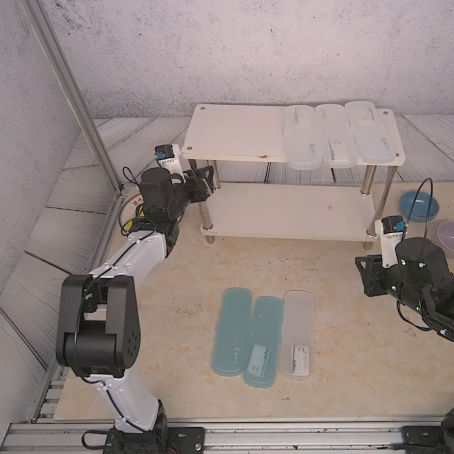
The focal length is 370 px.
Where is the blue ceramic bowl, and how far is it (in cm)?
(416, 206), 113.2 cm
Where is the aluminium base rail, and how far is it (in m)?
(311, 450), 0.756 m
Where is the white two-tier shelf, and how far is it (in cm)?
(246, 182), 127.6 cm
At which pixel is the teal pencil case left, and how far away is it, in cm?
(231, 338), 89.0 cm
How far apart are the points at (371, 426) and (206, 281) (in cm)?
52.1
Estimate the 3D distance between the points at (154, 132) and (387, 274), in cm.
80.9
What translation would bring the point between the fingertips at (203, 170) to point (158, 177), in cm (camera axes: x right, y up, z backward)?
-4.9, -3.5, 20.1
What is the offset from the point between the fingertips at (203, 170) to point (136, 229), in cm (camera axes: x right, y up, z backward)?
-8.4, -13.4, 22.4
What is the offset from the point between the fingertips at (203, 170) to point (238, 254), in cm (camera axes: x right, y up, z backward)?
7.5, -22.5, -14.4
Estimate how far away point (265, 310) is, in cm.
92.7
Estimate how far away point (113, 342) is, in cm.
48.9
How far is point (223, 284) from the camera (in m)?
1.01
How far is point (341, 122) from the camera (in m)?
0.87
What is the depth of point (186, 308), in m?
0.95
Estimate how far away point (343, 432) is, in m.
0.77
